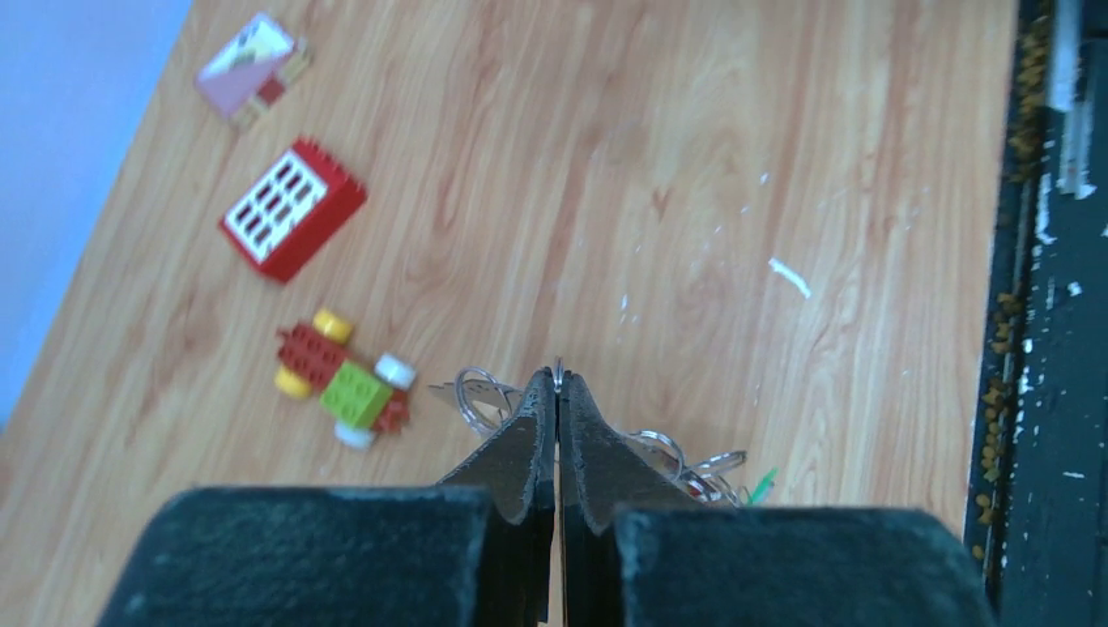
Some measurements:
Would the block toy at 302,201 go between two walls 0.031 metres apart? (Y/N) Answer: N.
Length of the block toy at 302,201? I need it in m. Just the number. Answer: 0.098
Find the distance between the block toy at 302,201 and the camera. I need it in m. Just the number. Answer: 0.420
